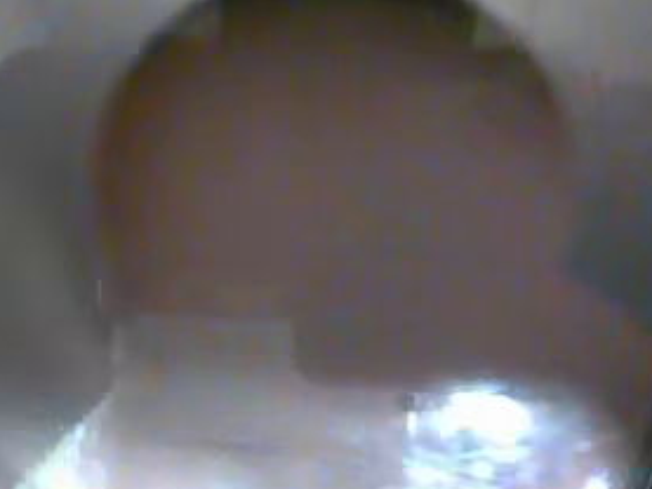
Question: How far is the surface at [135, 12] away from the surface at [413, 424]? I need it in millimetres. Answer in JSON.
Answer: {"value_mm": 58}

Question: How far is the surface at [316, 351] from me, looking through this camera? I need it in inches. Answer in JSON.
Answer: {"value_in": 3.5}

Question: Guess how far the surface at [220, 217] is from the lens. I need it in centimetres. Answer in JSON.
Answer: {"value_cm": 8.1}

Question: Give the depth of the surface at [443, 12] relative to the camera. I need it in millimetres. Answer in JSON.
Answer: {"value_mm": 71}

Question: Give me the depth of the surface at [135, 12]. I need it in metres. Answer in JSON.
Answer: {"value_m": 0.071}

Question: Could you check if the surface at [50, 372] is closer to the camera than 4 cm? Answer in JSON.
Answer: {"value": false}

